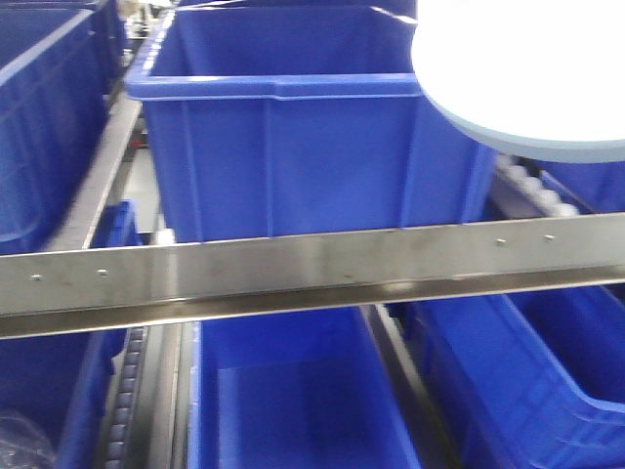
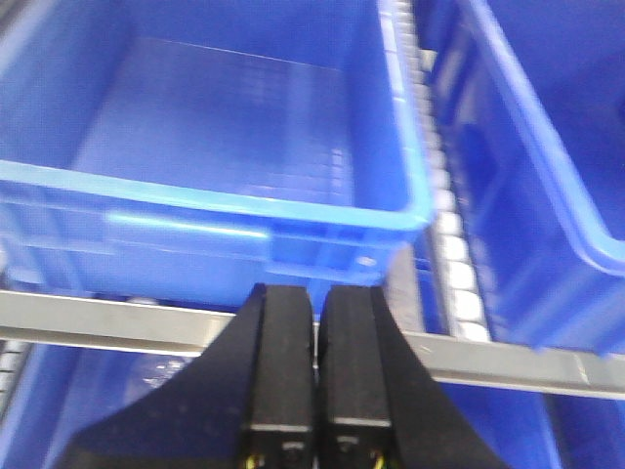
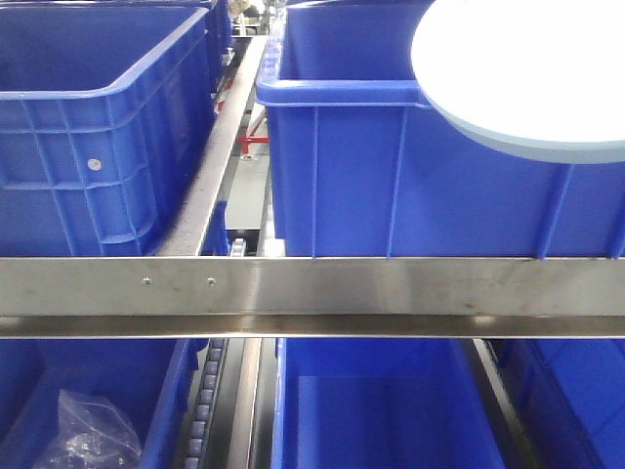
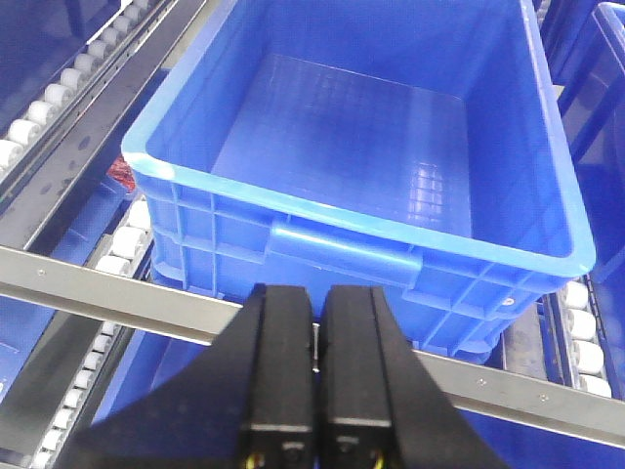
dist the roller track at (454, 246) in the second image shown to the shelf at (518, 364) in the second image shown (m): 0.141
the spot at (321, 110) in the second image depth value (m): 0.616
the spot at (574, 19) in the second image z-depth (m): 0.669
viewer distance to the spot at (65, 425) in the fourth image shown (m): 0.817
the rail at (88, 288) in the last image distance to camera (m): 0.424
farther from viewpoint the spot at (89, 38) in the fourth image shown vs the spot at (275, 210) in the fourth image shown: spot at (89, 38) in the fourth image shown
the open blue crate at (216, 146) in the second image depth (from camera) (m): 0.541
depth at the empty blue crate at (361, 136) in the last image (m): 0.594
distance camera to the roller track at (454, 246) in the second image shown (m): 0.537
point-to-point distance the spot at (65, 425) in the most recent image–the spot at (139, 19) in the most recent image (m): 0.671
